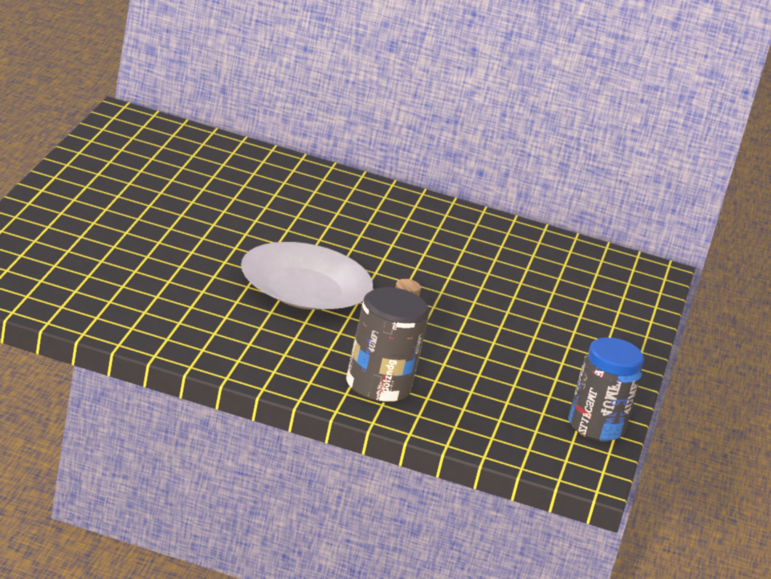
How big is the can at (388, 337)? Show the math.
True size: about 12.6 cm
Edge pixels: (374, 400), (400, 289)
Size in the image = sqrt((400 - 374)^2 + (400 - 289)^2) = 114 px
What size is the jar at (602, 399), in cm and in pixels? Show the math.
True size: about 11.5 cm
Edge pixels: (592, 439), (620, 339)
Size in the image = sqrt((620 - 592)^2 + (439 - 339)^2) = 104 px
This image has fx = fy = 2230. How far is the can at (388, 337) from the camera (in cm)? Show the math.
Depth = focal length * true size / size in the image = 2230 * 12.6 / 114 = 246.5 cm
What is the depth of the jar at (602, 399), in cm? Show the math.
Depth = focal length * true size / size in the image = 2230 * 11.5 / 104 = 246.6 cm
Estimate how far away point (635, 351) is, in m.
2.472
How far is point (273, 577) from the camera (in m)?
3.393
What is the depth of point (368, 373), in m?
2.451
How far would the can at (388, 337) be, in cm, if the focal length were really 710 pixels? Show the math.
Depth = focal length * true size / size in the image = 710 * 12.6 / 114 = 78.5 cm
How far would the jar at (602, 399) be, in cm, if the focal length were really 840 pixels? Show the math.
Depth = focal length * true size / size in the image = 840 * 11.5 / 104 = 92.9 cm
